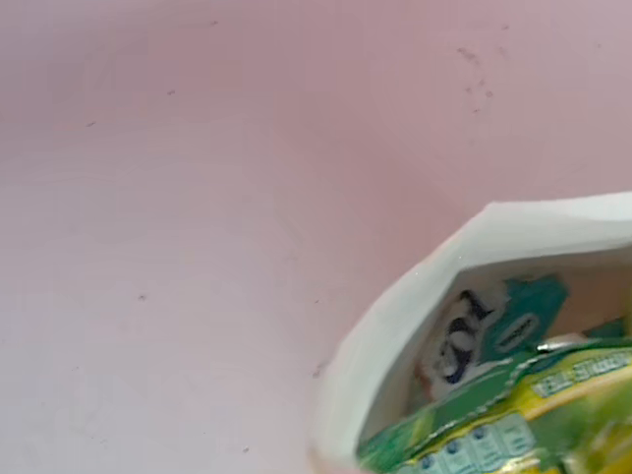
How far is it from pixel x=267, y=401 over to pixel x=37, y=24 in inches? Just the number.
10.6

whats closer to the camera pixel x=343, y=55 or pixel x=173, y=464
pixel x=173, y=464

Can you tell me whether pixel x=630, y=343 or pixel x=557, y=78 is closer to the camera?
pixel x=630, y=343

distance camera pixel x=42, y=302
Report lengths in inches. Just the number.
15.9

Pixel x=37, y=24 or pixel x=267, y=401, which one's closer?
pixel x=267, y=401

